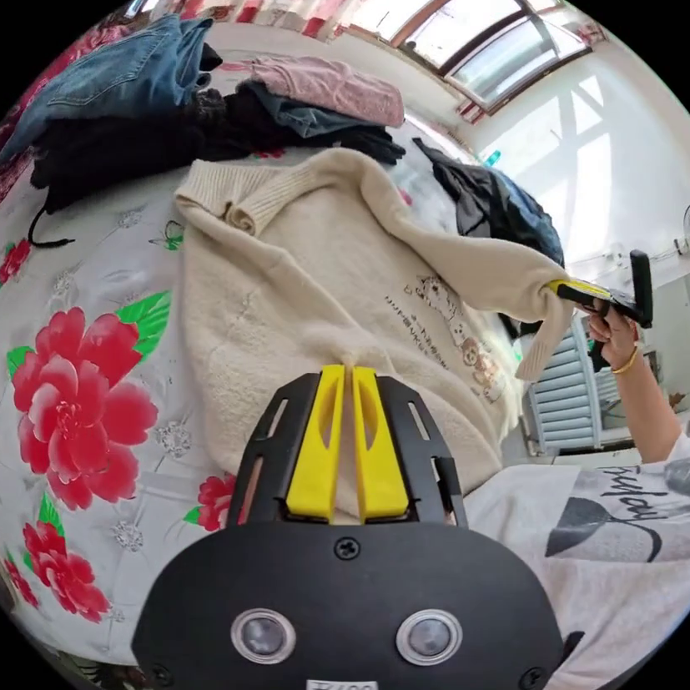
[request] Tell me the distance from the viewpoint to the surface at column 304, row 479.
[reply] Approximately 6.5 cm
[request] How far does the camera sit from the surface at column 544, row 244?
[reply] Approximately 67.3 cm
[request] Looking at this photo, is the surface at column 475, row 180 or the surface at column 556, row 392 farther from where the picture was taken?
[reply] The surface at column 556, row 392
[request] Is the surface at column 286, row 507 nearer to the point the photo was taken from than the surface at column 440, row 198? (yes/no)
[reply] Yes
